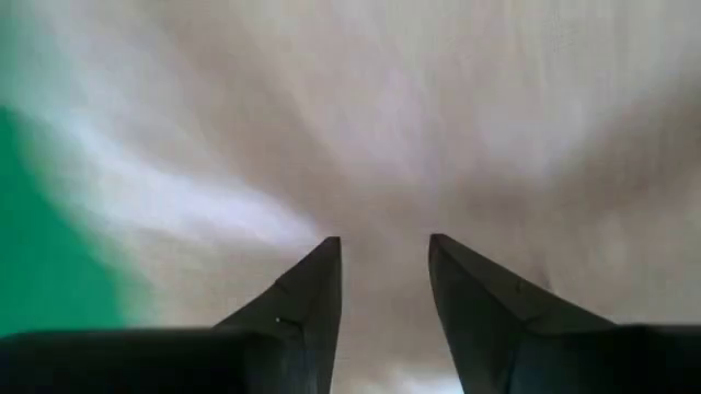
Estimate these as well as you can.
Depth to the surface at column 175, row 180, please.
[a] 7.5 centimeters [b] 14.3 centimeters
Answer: b
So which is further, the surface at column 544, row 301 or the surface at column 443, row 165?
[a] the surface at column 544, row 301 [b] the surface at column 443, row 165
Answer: b
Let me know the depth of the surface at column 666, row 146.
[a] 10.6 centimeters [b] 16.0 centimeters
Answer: a
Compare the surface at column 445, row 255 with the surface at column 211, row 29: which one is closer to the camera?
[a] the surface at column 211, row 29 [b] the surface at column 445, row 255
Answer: b
